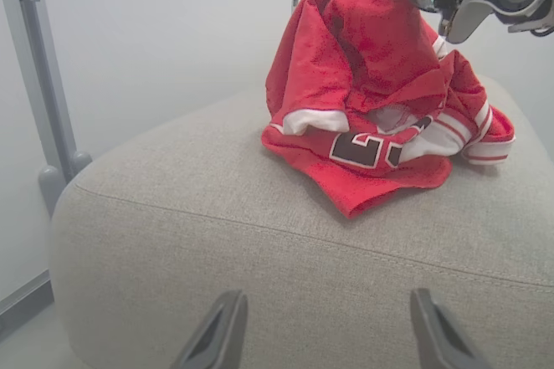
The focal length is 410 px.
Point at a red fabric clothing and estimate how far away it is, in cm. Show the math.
Pixel: (368, 79)
Opposite edges: (295, 9), (429, 188)
Span in the image = √((429 − 295)² + (188 − 9)²) = 224 px
Actual span ≈ 19.5 cm
Distance = focal length × actual span / span in the image = 410 × 19.5 / 224 = 35.7 cm
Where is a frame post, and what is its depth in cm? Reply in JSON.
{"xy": [38, 61], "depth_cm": 58.0}
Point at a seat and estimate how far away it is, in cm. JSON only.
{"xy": [336, 230], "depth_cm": 32.8}
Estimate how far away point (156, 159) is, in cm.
39.8
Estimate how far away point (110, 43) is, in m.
0.701
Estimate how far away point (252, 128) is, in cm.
45.4
